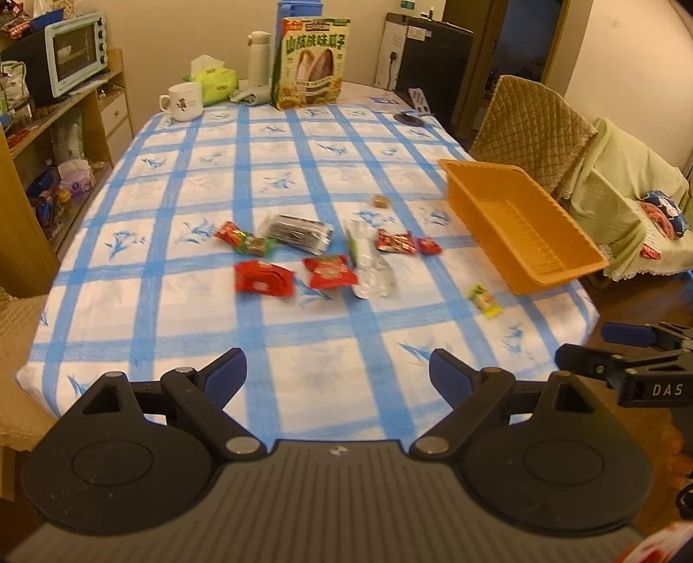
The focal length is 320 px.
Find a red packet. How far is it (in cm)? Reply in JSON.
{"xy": [256, 276], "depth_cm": 33.7}
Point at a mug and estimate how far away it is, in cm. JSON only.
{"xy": [184, 100], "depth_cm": 61.7}
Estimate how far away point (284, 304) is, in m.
0.345
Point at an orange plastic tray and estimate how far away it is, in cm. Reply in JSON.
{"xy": [535, 245], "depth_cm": 48.8}
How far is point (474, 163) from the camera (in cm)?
51.5
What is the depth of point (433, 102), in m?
1.186
